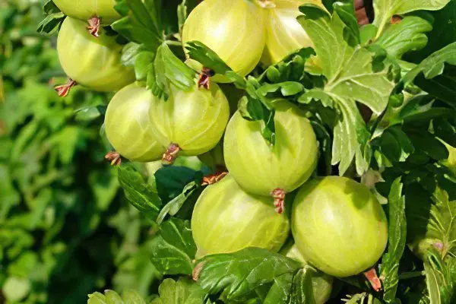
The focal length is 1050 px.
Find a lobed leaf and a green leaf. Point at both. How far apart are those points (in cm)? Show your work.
Lobed leaf: at (242, 271), depth ≈ 24.9 cm
Green leaf: at (345, 85), depth ≈ 24.6 cm
Gap in the image plane ≈ 5.0 cm
Depth gap = 24.9 − 24.6 = 0.3 cm
Distance = √(gap in the image plane² + depth gap²) = √(5.0² + 0.3²) = 5.0 cm
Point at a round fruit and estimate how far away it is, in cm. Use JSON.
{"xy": [269, 158], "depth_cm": 24.6}
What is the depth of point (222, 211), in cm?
26.0
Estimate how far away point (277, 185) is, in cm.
24.8
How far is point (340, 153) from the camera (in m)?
0.244
